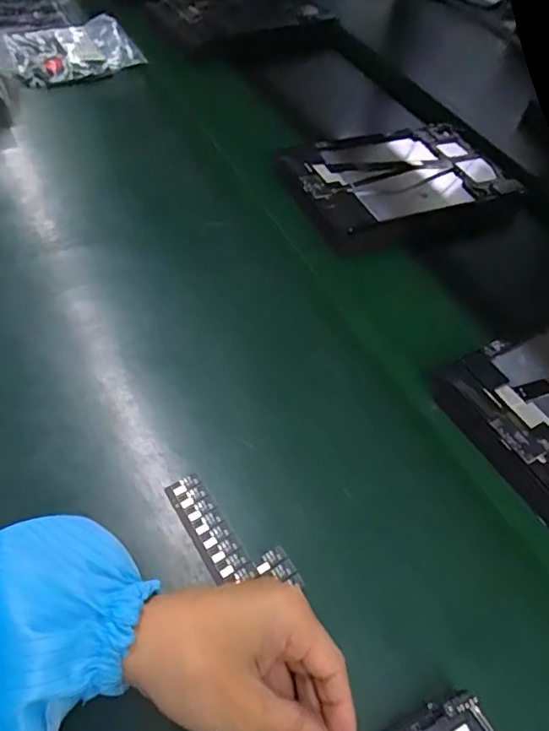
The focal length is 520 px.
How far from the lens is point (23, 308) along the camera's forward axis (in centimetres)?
43.4

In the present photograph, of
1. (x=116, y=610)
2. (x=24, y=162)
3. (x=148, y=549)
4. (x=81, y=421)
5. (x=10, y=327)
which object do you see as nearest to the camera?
(x=116, y=610)

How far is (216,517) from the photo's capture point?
13.19 inches

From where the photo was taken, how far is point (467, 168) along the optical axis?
1.876 ft

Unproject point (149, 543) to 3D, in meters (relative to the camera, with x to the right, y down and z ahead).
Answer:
(-0.078, 0.111, 0.326)

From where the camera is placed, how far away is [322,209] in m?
0.495

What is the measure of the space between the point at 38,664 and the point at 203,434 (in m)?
0.177

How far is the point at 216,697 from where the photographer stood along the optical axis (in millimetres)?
227

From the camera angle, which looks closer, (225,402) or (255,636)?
(255,636)

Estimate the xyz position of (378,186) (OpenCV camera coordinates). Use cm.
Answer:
(10.8, -18.5, 53.8)

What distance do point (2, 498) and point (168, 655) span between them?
16.8cm

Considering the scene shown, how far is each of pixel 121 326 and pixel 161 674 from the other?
270 millimetres

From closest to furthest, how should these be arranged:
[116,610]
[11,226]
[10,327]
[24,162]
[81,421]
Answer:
1. [116,610]
2. [81,421]
3. [10,327]
4. [11,226]
5. [24,162]

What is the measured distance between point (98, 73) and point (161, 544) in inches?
22.74

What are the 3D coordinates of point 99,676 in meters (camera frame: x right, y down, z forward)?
(-0.074, 0.132, 0.221)

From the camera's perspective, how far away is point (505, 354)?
0.417 m

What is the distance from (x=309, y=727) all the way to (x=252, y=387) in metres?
0.209

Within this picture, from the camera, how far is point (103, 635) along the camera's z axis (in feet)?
0.732

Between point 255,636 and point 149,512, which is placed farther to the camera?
point 149,512

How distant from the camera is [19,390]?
0.372m

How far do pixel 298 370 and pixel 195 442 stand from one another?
0.306 ft

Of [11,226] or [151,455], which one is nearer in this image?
[151,455]

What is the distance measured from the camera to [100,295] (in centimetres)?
45.3
